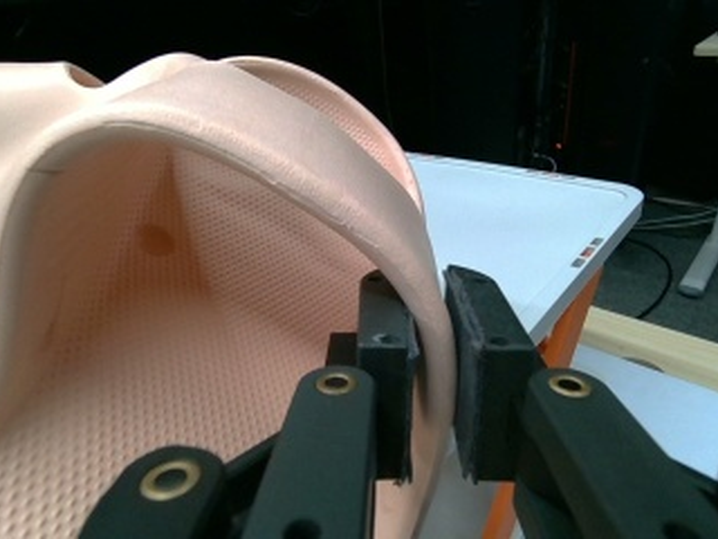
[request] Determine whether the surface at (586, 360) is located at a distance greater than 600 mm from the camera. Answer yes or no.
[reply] No
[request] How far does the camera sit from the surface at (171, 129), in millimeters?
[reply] Roughly 79 mm
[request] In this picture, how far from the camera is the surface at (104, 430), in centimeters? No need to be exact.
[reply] Roughly 13 cm
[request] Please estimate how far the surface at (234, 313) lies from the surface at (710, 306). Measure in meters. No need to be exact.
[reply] Roughly 1.71 m
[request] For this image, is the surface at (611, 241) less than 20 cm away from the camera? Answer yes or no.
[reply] No
